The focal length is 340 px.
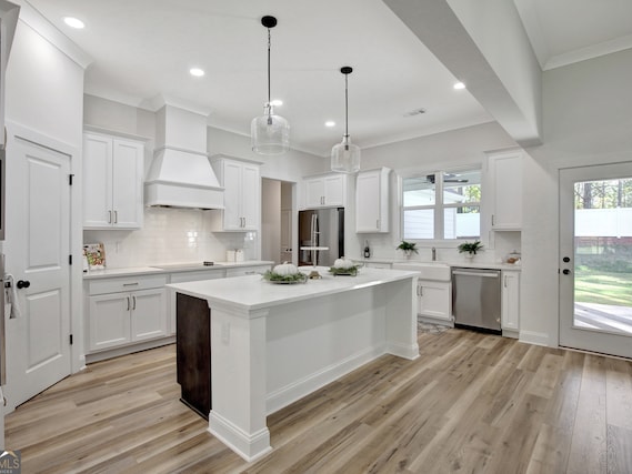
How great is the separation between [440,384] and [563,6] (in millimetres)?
3401

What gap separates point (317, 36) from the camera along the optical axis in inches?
115

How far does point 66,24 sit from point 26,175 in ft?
4.20

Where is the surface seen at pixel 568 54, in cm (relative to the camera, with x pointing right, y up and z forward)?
(273, 197, 378)

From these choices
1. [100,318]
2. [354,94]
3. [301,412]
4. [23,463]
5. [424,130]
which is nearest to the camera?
[23,463]

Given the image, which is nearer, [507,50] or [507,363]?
[507,50]

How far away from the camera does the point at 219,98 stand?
13.8 feet

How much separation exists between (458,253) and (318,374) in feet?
11.1

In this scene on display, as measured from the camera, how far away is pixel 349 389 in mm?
2891

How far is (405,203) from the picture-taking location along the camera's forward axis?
234 inches

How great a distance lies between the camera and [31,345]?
2.65m

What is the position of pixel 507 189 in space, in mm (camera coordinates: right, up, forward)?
(2517, 630, 4576)

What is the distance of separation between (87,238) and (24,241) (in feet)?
4.03

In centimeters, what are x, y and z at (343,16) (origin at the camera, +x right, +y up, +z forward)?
(21, 173, 266)

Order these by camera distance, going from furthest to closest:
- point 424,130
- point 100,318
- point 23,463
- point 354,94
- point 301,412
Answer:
point 424,130 → point 354,94 → point 100,318 → point 301,412 → point 23,463

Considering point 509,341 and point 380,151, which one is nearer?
point 509,341

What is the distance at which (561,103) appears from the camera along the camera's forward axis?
3.92 metres

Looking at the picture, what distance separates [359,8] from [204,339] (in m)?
2.69

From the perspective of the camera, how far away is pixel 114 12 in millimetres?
2571

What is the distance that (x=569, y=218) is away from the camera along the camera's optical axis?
12.8ft

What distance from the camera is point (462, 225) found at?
17.5 ft

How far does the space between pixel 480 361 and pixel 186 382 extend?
2.89 meters
